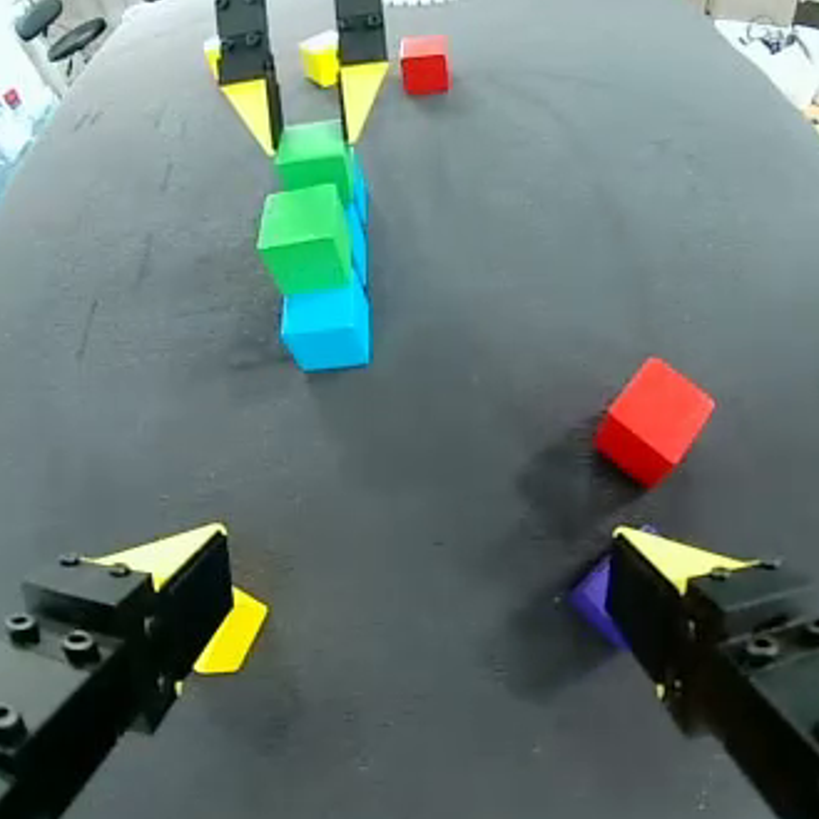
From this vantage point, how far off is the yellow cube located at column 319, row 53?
Roughly 32.7 centimetres from the viewpoint.

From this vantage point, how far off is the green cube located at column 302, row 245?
Roughly 18.6 centimetres from the viewpoint.

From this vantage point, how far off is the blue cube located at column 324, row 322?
Roughly 20.0 centimetres from the viewpoint.

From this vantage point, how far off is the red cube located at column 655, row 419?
Roughly 16.3 centimetres from the viewpoint.

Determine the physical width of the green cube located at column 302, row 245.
Probably around 3.3 centimetres.

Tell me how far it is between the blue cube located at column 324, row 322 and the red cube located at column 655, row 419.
It comes to 12.7 centimetres.

